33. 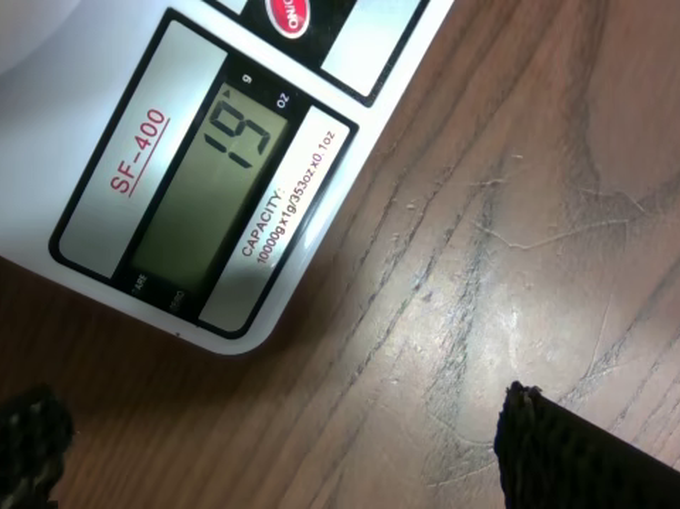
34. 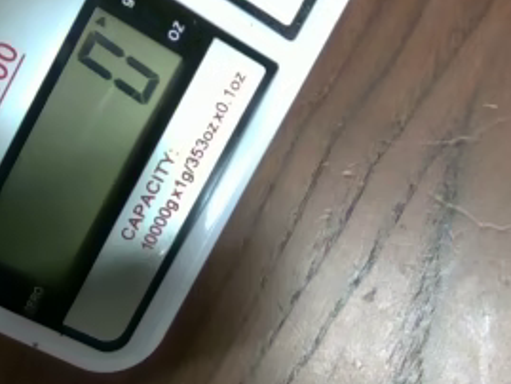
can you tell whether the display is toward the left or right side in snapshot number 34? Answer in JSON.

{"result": "left"}

